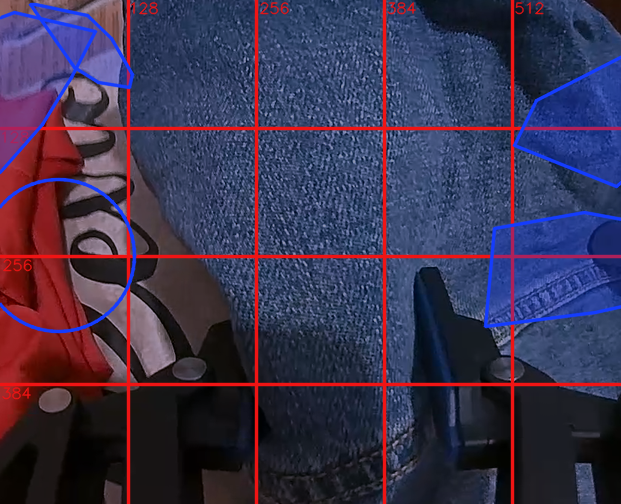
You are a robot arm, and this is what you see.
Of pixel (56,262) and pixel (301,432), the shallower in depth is pixel (301,432).
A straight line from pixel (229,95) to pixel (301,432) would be 72mm long.
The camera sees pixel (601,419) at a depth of 69mm.
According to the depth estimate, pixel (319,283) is 87mm from the camera.
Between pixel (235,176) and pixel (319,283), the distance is 27mm.
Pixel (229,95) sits 94mm from the camera.
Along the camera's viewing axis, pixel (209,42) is 97mm out.
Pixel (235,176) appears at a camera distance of 92mm.
